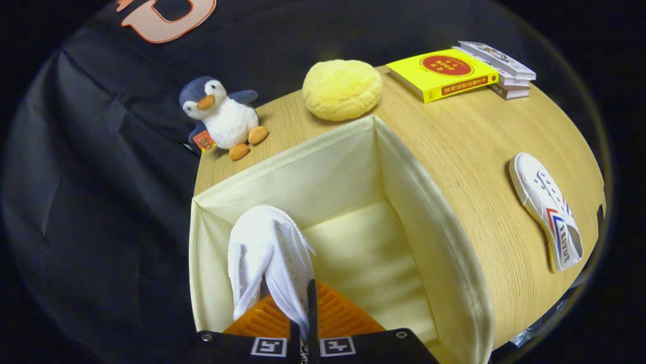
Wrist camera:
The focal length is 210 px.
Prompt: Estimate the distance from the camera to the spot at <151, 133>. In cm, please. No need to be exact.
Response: 58

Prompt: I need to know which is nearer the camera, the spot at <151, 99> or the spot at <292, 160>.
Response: spot at <292, 160>

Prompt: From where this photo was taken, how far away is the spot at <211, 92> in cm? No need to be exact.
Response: 34

